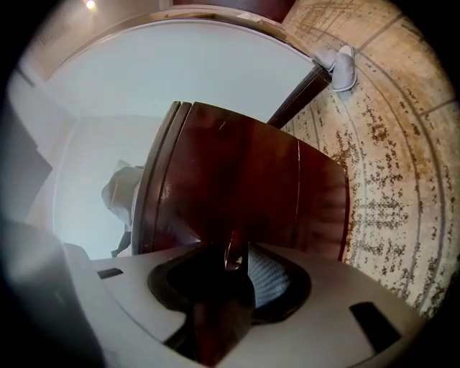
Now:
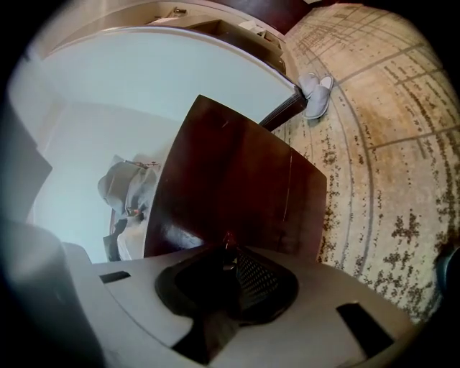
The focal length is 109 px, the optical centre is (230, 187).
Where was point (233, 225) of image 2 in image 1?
moved
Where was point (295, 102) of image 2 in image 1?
[318, 76]
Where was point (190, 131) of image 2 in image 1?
moved
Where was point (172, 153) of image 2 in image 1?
moved
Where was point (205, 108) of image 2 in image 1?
moved
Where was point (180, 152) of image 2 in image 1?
moved
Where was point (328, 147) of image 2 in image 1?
[372, 120]
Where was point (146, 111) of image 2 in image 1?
[153, 115]
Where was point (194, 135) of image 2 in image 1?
moved
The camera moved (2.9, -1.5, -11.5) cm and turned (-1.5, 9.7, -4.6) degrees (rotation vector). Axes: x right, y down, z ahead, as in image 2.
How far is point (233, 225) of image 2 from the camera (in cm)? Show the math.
Match in image 1: it moved, so can't triangulate
Depth ≈ 12.8 cm
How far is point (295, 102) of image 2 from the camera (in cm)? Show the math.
Match in image 1: (318, 76)
Lens distortion: too large to triangulate
Depth ≈ 42.9 cm
